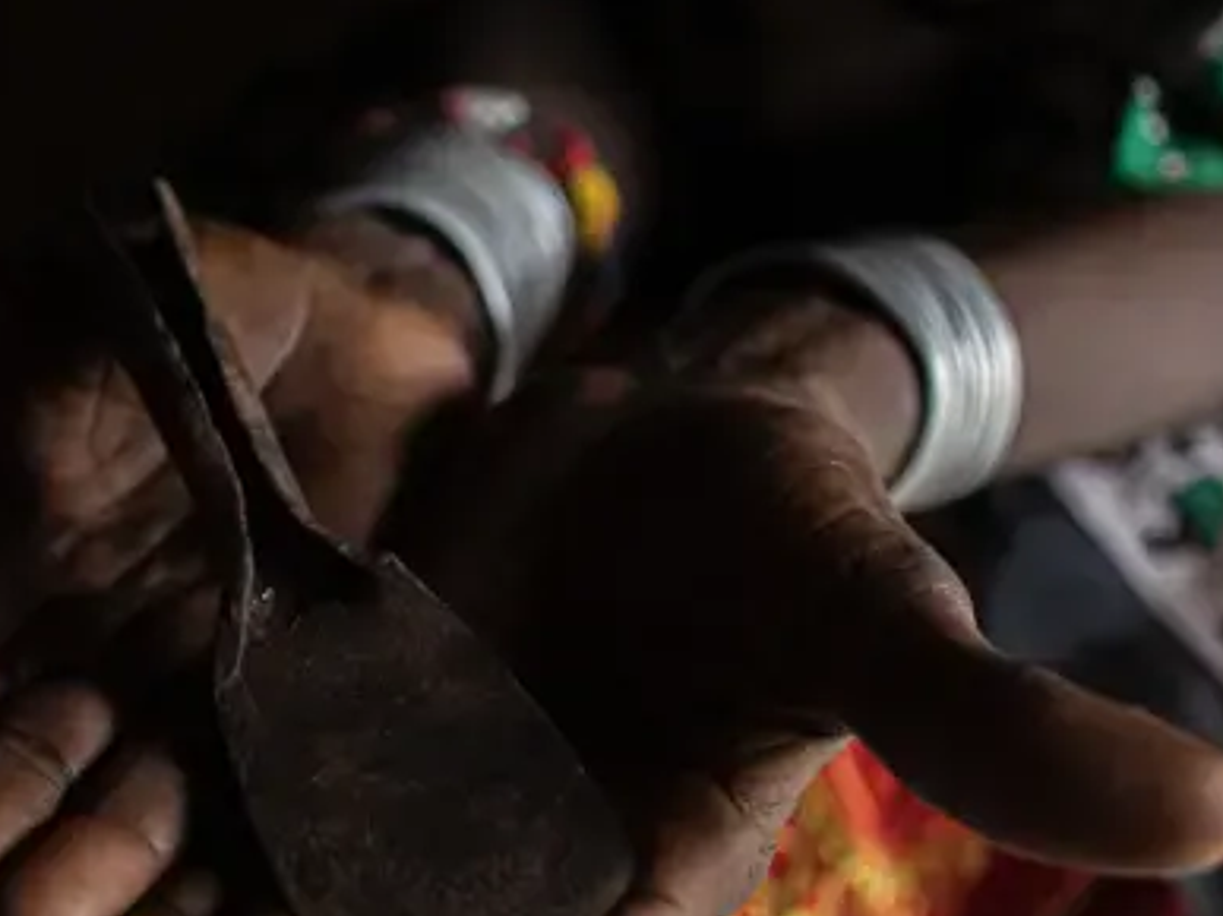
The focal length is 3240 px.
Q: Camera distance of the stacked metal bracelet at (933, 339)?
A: It's 699 mm away.
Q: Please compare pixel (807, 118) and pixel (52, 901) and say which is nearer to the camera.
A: Pixel (52, 901).
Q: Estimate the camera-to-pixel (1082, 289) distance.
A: 743 mm.
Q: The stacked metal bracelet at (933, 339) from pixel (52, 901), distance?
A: Just about 239 mm.
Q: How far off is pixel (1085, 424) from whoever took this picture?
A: About 735 mm from the camera.
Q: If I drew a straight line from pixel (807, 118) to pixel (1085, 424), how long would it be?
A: ~135 mm
